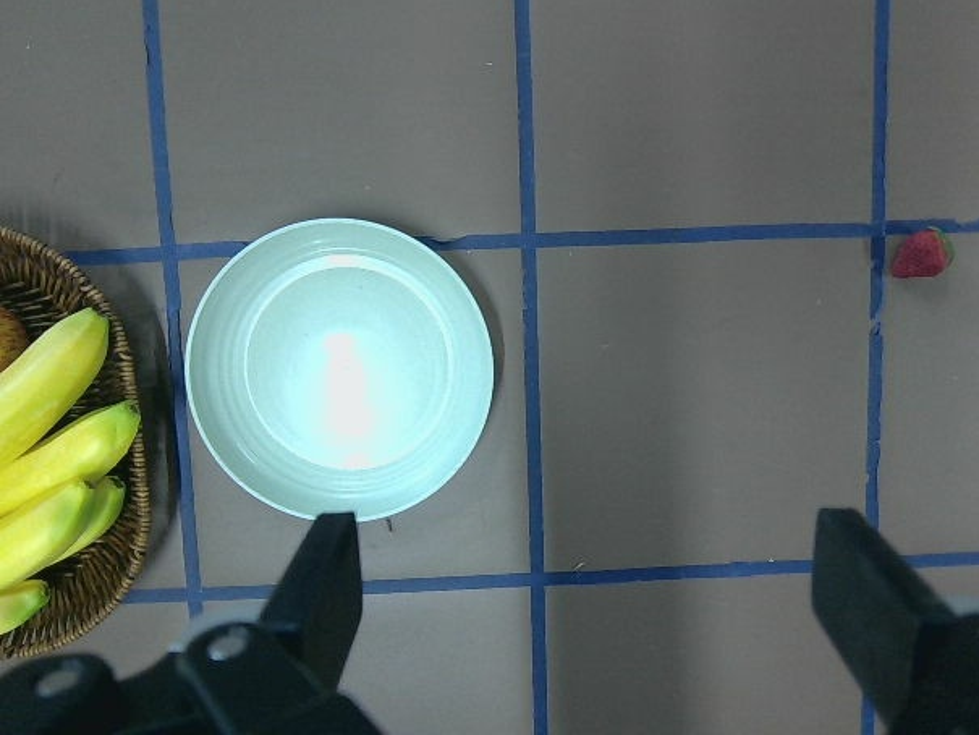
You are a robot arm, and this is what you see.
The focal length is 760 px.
Tell me the along-axis distance from the gripper's tips to the mint plate seen at (x=337, y=369). Round it. -> 34 cm.
Check whether the mint plate seen at (x=337, y=369) lies right of the TCP. Write 1 for yes and 0 for no. -> 0
